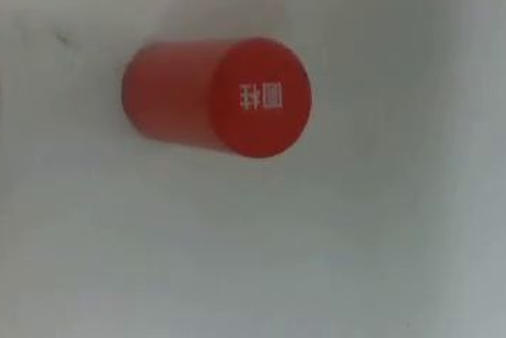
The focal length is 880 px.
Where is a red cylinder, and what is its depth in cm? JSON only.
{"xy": [237, 97], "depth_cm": 21.6}
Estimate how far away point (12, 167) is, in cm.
24.9
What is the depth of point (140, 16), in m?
0.26
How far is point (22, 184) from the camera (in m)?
0.25
